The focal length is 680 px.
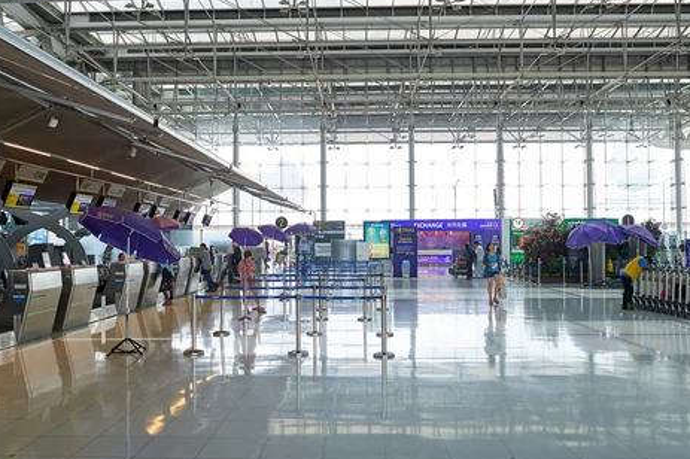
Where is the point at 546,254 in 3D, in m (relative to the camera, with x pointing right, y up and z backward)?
(7.53, -0.92, -25.30)

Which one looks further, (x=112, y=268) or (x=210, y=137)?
(x=210, y=137)

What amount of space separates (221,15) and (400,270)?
1337 centimetres

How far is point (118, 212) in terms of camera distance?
32.8ft

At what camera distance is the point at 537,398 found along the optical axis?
6.50m

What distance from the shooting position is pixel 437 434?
5.25m

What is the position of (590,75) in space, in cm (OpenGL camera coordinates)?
(691, 433, -1901)

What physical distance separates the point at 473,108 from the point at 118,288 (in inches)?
848

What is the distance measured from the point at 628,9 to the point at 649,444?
18189 millimetres

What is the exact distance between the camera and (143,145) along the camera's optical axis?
11.4 m

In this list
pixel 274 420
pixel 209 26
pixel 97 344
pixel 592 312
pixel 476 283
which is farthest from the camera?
pixel 476 283

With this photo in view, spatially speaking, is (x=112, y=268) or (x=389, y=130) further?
(x=389, y=130)

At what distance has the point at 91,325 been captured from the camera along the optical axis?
12.5 metres

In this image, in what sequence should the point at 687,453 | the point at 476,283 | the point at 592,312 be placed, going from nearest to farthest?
the point at 687,453 → the point at 592,312 → the point at 476,283

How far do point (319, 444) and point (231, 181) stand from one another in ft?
42.0

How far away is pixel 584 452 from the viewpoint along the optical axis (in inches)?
190

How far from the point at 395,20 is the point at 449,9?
6.37ft

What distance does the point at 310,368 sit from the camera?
8084 millimetres

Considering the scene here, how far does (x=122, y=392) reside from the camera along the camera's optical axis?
686 centimetres

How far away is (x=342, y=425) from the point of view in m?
5.49

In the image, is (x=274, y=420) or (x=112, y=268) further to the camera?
(x=112, y=268)

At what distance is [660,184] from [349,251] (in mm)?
18146

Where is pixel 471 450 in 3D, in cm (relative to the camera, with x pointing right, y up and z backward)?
(91, -159, -486)
